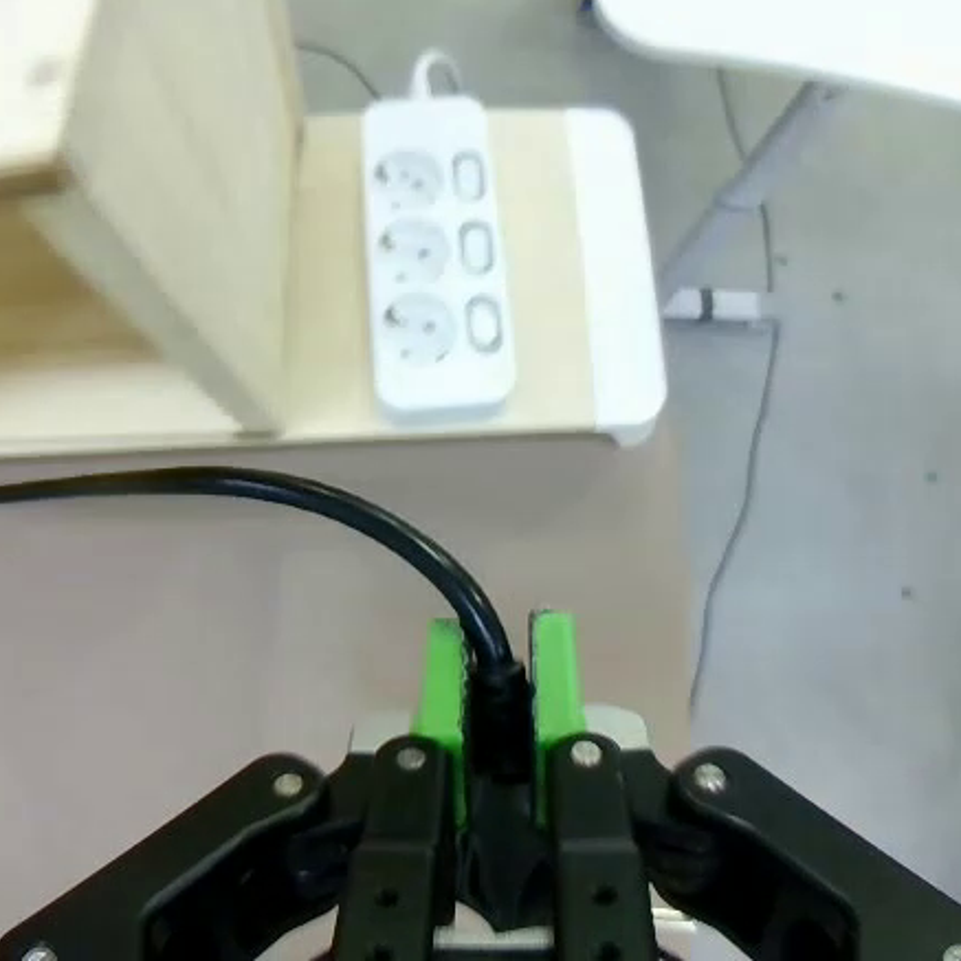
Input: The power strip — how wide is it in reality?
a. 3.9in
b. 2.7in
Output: b
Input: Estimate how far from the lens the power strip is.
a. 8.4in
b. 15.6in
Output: b
